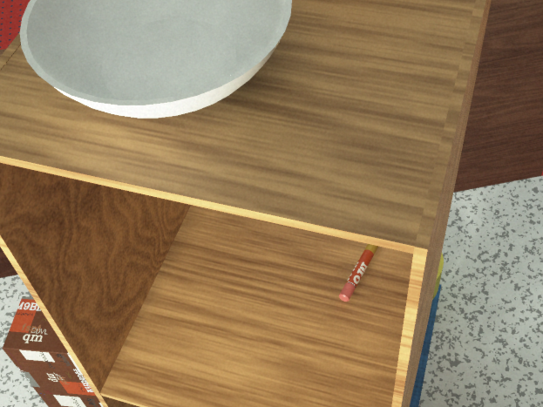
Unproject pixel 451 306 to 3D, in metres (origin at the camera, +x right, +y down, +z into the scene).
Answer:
(0.222, 0.127, 0.905)

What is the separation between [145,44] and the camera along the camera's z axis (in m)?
0.37

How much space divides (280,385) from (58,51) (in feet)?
1.02

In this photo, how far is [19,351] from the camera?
737 millimetres

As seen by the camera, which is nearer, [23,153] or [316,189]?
[316,189]

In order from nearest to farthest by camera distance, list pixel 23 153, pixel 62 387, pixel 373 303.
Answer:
pixel 23 153 → pixel 373 303 → pixel 62 387

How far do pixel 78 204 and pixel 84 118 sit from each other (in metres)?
0.14

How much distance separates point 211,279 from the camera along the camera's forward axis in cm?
61.6

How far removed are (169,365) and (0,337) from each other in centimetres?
44.0

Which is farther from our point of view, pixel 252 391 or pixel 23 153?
pixel 252 391

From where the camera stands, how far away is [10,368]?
35.39 inches

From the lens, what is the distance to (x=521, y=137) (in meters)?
1.35

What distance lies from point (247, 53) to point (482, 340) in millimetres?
630

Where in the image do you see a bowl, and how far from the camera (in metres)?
[151, 46], 0.366 metres

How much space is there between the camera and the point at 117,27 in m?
0.37

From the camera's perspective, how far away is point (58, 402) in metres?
0.84

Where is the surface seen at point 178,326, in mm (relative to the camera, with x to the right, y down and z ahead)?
(-74, 98, 591)

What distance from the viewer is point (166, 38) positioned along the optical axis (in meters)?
0.37
